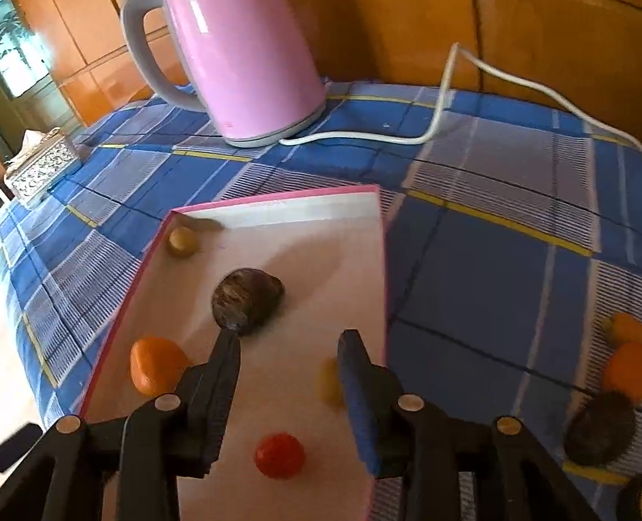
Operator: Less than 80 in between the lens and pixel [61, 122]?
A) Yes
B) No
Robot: B
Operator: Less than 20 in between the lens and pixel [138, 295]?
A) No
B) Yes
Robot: B
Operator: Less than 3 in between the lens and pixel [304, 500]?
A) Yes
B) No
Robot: B
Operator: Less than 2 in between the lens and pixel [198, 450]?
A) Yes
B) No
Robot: B
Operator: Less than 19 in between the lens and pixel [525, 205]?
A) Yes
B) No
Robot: A
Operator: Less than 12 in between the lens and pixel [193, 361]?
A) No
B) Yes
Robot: B
